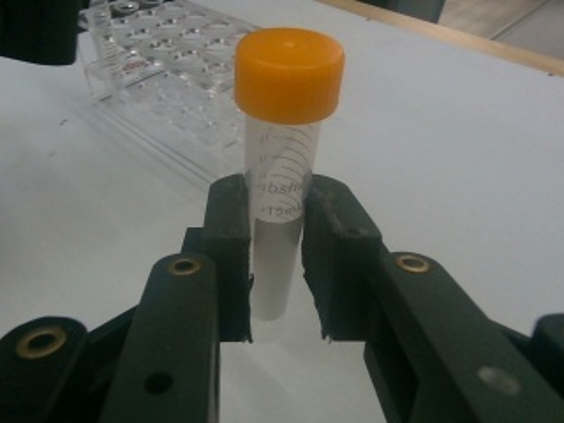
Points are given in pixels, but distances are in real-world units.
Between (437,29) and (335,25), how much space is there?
152 millimetres

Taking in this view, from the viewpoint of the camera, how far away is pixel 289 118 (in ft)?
0.214

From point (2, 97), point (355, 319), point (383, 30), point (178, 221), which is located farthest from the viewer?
point (383, 30)

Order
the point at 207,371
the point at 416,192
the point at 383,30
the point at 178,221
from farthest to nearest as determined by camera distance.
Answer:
the point at 383,30 > the point at 416,192 > the point at 178,221 > the point at 207,371

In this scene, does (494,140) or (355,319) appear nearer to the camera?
(355,319)

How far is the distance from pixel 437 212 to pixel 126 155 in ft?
0.695

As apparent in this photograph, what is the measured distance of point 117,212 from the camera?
227 mm

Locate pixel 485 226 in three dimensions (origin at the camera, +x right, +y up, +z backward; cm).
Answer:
(12.1, -0.9, -24.1)

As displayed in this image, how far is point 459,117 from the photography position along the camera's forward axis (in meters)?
0.325

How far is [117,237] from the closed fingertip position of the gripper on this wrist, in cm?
13.8

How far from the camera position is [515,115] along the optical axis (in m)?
0.332

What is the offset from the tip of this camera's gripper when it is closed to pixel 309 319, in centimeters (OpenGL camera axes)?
(1.4, -4.6, -7.6)

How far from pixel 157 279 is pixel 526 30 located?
2.902 meters

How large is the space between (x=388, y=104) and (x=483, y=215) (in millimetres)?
130

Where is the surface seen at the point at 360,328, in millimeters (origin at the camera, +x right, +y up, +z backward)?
(16, -25, -83)

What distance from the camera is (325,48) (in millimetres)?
63

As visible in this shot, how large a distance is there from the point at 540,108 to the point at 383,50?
0.153 meters

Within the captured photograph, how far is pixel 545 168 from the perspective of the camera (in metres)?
0.285

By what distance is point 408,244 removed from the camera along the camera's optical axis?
0.743ft

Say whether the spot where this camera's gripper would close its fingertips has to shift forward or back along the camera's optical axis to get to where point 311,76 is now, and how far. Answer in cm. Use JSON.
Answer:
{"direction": "back", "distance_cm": 5.3}

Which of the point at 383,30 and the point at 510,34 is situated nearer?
the point at 383,30

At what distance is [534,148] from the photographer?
0.300 m

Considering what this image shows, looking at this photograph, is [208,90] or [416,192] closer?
[208,90]

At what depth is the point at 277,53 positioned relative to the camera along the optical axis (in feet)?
0.200

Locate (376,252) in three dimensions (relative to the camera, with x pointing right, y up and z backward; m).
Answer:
(0.019, -0.008, -0.078)

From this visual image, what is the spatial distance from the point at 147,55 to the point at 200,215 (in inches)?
4.04

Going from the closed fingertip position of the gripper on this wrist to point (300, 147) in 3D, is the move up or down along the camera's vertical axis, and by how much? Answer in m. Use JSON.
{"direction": "up", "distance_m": 0.019}
